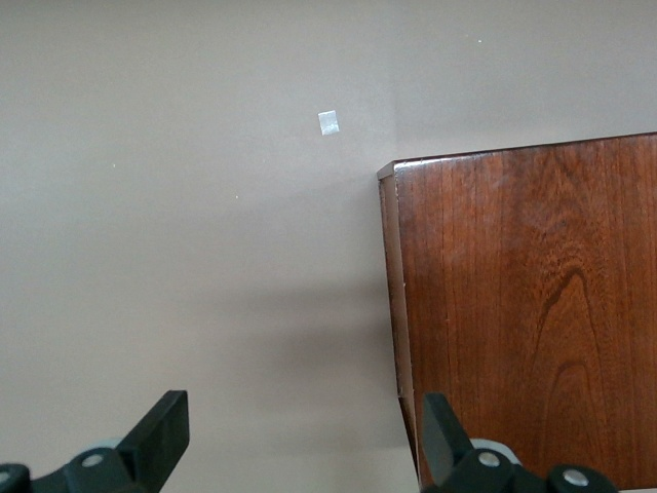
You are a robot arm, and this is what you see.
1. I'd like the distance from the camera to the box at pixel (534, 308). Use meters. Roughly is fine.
It's about 0.37 m away.
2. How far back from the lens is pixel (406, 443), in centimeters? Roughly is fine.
61 cm, roughly.
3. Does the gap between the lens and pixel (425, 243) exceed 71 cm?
No.
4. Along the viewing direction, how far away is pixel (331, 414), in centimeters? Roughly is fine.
Roughly 61 cm from the viewpoint.
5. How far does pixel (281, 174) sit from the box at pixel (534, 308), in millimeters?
Around 361 mm.
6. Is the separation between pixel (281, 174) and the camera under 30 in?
Yes.
